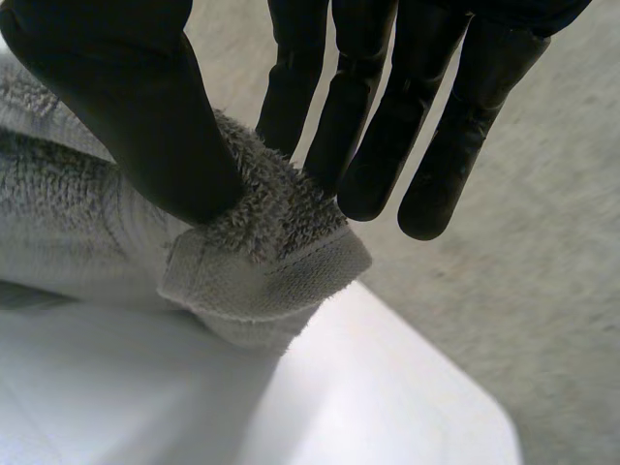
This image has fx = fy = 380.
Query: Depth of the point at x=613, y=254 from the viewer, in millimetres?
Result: Estimated at 562 mm.
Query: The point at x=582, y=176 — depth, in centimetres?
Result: That's 56.3 cm.
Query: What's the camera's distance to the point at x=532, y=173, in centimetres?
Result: Somewhere near 58.6 cm.
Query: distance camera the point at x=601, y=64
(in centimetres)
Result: Looks like 53.6 cm.
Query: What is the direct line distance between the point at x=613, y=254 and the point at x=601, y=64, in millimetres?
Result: Looks like 275 mm.
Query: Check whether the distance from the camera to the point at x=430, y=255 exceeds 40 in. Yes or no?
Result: no
